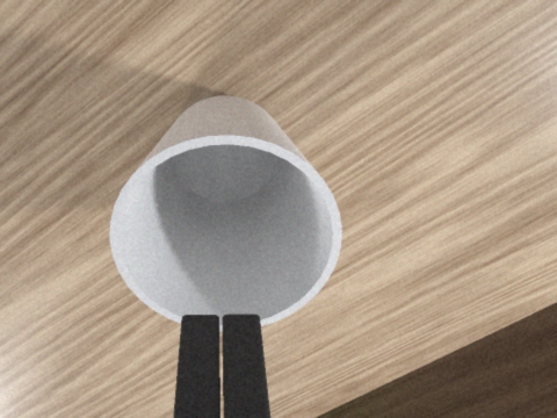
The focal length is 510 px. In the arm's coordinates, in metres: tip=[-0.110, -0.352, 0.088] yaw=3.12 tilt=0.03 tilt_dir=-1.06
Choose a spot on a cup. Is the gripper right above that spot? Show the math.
Cup: at (225, 218)
Where the gripper would land: (222, 156)
Error right in the image ≈ 0.002 m
Error up in the image ≈ -0.026 m
Image right, in the arm's axes = (cos(yaw), sin(yaw)) = (cos(3.12), sin(3.12)) = (-1.000, 0.022)
Image up, in the arm's axes = (-sin(yaw), cos(yaw)) = (-0.022, -1.000)
Move = error right × image right + error up × image up = 0.002 × (-1.000, 0.022) + (-0.026) × (-0.022, -1.000) = (-0.001, 0.026) m
Target = tip + move = (-0.110, -0.352) + (-0.001, 0.026) = (-0.111, -0.326) m
Distance to move = √((-0.001)² + 0.026²) = 0.026 m
Lined up (within 0.02 m)? 0.026 ≥ 0.02, so no
